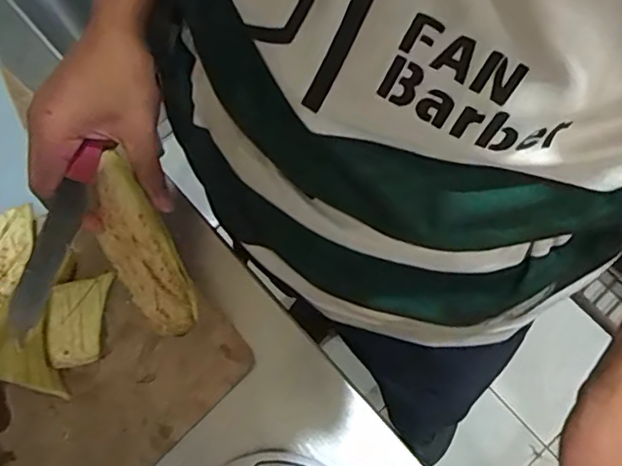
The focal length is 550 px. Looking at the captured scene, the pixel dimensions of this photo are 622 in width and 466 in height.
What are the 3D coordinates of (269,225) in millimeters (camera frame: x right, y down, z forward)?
(-46, -8, 602)

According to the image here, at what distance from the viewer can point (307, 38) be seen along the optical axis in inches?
8.86

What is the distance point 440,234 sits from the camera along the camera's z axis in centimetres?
27.7

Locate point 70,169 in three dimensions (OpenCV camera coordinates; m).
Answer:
(-0.173, -0.046, 0.393)

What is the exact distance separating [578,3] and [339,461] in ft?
1.16

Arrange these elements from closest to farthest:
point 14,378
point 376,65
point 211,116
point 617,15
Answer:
1. point 617,15
2. point 376,65
3. point 211,116
4. point 14,378

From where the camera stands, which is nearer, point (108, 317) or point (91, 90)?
point (91, 90)

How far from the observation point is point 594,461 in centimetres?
32.1

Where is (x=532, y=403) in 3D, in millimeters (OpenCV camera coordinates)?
(493, 379, 1216)

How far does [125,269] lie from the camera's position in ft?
1.37

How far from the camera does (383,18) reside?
0.685 feet

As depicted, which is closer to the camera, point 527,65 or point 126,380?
point 527,65

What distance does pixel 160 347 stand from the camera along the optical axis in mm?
456

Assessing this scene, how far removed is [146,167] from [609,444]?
1.177 ft

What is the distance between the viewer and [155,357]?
0.45 meters

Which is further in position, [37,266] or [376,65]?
[37,266]

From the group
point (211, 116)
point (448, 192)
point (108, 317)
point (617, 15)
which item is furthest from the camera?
point (108, 317)

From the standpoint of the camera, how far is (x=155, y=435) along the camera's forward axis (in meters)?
0.44

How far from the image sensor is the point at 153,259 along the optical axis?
1.303 ft

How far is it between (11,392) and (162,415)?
12.6cm

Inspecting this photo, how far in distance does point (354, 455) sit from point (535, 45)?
336mm

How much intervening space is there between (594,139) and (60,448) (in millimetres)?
433

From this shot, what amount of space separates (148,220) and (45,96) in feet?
0.37
